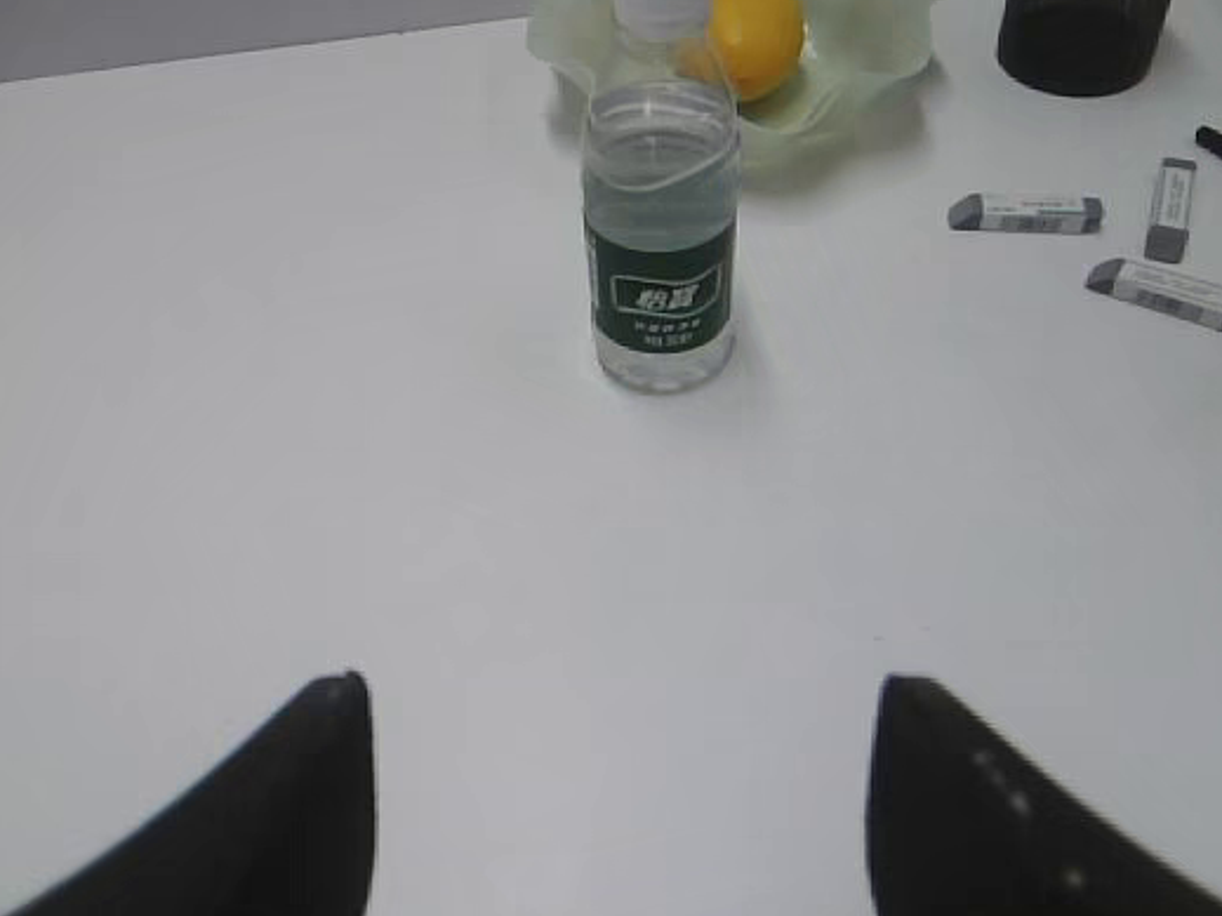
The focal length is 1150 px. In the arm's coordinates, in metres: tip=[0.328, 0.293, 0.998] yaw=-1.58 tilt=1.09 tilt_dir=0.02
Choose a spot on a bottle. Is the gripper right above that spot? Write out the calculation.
Bottle: pixel (662, 166)
Spot straight below the gripper: below the picture
Offset right in the picture: about 0.014 m
Offset up in the picture: about 0.289 m
Picture right, in the arm's axes = (cos(yaw), sin(yaw)) = (cos(-1.58), sin(-1.58)) = (-0.009, -1.000)
Picture up, in the arm's axes = (-sin(yaw), cos(yaw)) = (1.000, -0.009)
Move = offset right * picture right + offset up * picture up = 0.014 * (-0.009, -1.000) + 0.289 * (1.000, -0.009) = (0.289, -0.017) m
Target = tip + move = (0.328, 0.293) + (0.289, -0.017) = (0.617, 0.276) m
Length of the move = sqrt(0.289^2 + (-0.017)^2) = 0.289 m
Lined up (within 0.02 m)? 0.289 >= 0.02, so no
